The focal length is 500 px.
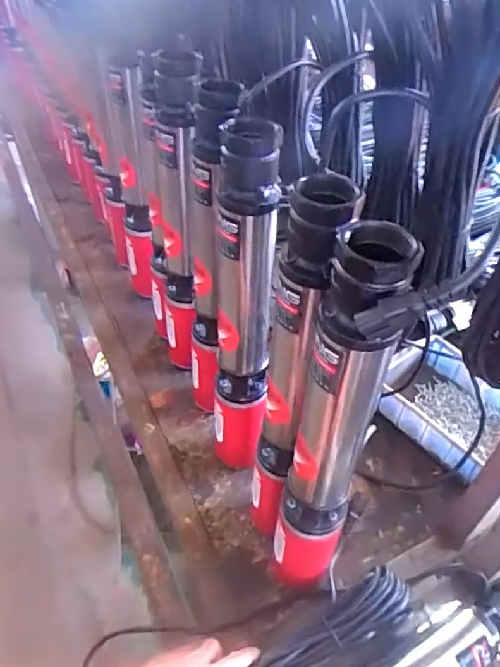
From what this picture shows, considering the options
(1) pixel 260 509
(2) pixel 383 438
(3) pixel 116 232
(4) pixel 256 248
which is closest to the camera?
(4) pixel 256 248

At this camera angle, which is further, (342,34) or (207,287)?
(207,287)

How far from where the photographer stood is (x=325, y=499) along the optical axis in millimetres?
511

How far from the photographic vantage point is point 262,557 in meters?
0.706

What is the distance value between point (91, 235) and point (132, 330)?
12.31 inches

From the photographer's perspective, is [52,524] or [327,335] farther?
[52,524]

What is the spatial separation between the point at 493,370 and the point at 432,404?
1.348 ft

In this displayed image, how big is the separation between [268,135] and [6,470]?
181.8cm

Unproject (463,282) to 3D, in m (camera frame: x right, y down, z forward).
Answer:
(0.133, -0.032, 0.308)

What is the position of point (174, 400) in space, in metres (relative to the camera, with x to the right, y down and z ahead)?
(-0.135, 0.120, 0.907)

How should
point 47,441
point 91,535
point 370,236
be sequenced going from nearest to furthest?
point 370,236, point 91,535, point 47,441

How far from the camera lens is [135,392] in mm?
883

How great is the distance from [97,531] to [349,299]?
152.1cm

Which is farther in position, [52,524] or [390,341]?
[52,524]

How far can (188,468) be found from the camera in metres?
0.801

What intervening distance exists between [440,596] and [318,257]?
1.795ft

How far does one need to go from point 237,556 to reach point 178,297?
0.404 meters

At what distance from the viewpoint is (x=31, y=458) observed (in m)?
1.885

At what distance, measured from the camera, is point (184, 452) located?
0.827 metres

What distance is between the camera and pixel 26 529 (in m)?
1.682

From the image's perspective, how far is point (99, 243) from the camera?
4.019ft

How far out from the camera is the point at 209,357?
868mm

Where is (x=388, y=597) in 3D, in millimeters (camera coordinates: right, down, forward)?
(172, 328, 618)
